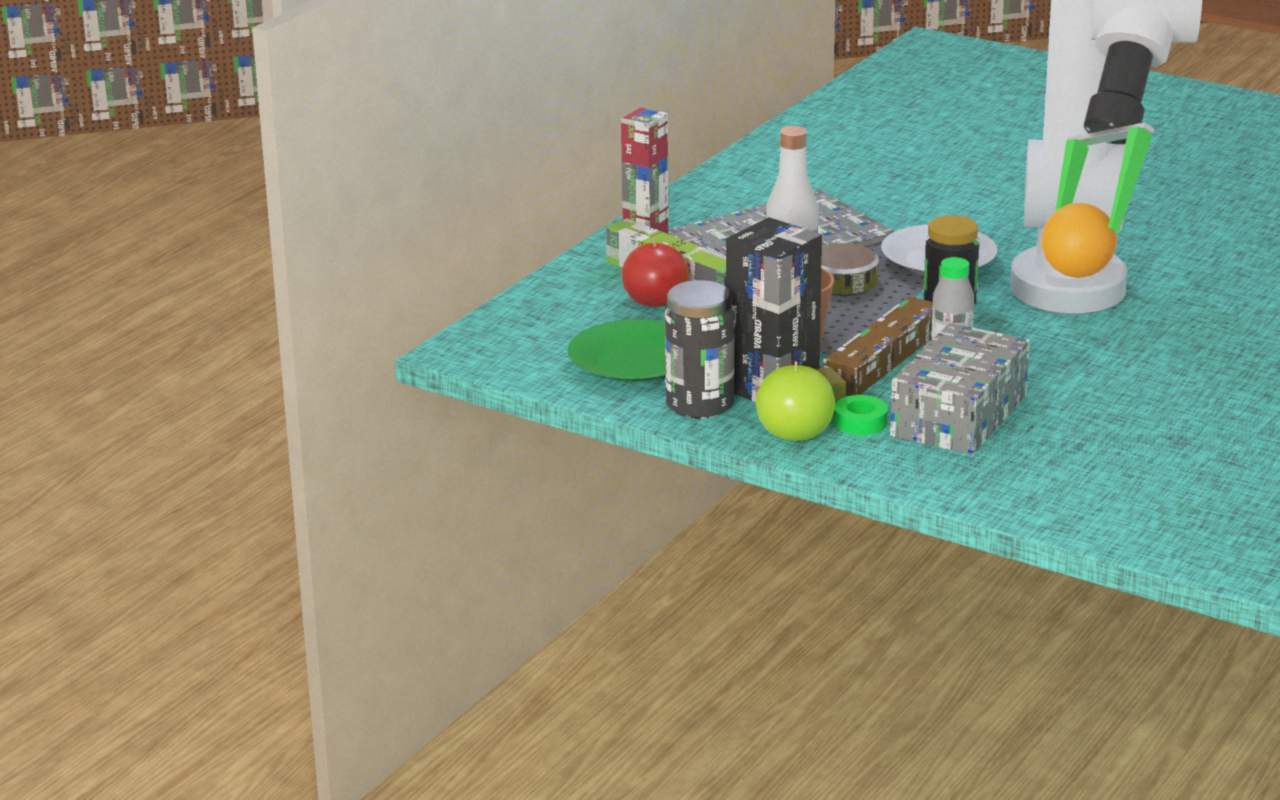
Question: By how much does the camera's distance to the point at x=4, y=201 exceed its distance to the jar @ x=699, y=349?
Answer: About 2.40 m.

Question: how far away is the box @ x=773, y=300 from the camera in this shot
Answer: About 2.85 m.

Question: Please determine whether the point at x=629, y=237 is closer to the camera than the point at x=803, y=511.
Answer: Yes.

Question: What's the extra depth of the point at x=614, y=61 beyond the point at x=734, y=261?
Answer: About 0.70 m.

